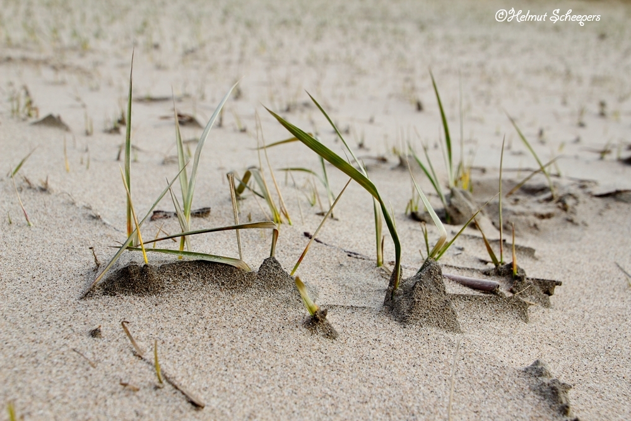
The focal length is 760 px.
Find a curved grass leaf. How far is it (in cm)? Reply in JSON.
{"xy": [127, 242], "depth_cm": 48.1}
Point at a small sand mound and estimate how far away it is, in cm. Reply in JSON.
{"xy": [424, 300], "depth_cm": 52.2}
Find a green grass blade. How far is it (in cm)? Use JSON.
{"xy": [129, 149], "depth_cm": 53.4}
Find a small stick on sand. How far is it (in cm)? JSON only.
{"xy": [163, 373], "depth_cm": 44.3}
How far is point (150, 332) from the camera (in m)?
0.473
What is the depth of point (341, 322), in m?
0.511
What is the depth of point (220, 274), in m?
0.523
